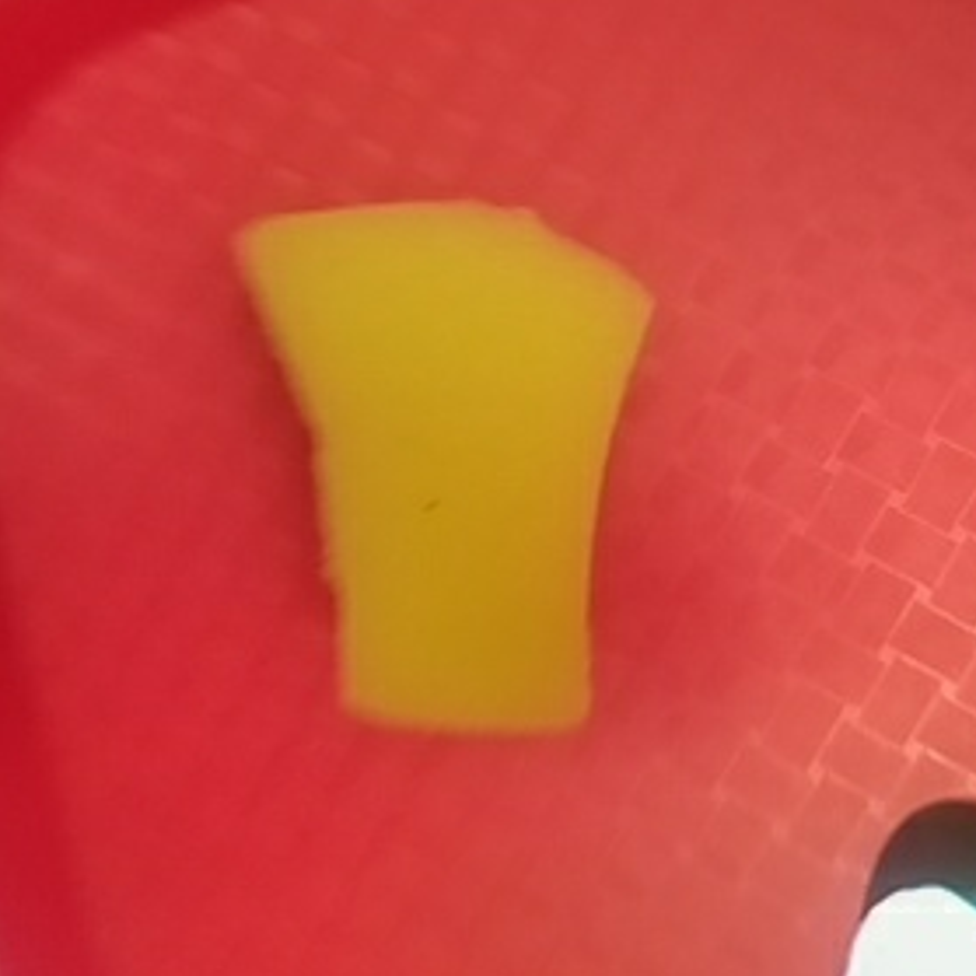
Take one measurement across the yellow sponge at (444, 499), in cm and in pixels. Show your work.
Physical size: about 7.7 cm
Endpoints: (444, 201), (444, 732)
Size in pixels = 732 - 201 = 531 px
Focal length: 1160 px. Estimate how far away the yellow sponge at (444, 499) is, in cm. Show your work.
Distance from the camera = focal length * physical size / size in pixels = 1160 * 7.7 / 531 = 16.8 cm
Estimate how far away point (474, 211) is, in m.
0.167
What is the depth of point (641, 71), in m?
0.164
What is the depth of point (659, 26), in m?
0.164
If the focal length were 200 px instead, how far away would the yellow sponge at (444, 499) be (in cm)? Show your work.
Distance from the camera = focal length * physical size / size in pixels = 200 * 7.7 / 531 = 2.9 cm
